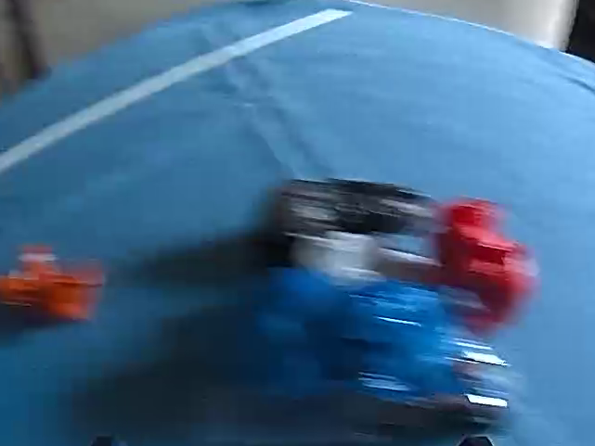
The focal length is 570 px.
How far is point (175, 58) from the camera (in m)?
0.631
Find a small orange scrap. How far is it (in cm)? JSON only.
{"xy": [43, 288], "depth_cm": 35.5}
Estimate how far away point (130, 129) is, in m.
0.524
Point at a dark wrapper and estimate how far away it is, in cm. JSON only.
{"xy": [344, 210], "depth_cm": 36.0}
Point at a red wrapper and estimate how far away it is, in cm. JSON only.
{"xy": [485, 256], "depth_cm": 31.2}
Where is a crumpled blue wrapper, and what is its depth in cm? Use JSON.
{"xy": [365, 338], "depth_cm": 27.2}
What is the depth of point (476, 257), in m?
0.312
